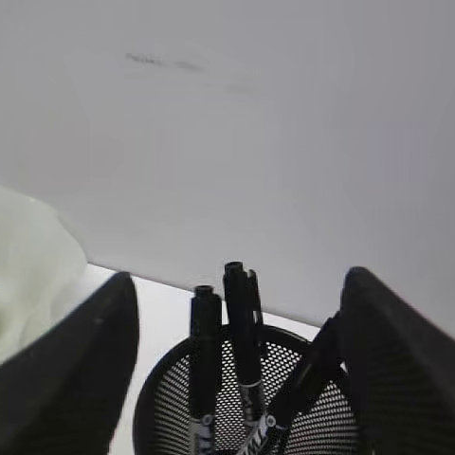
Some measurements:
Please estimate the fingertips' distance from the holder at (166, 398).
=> It's 8.4 cm.
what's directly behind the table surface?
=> a plain pale wall or panel
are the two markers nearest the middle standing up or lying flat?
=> standing upright
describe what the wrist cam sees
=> Two dark gripper fingers frame a black mesh cup holding several black pens or markers on a white surface, with a plain greyish backdrop and a pale translucent object at the left edge.
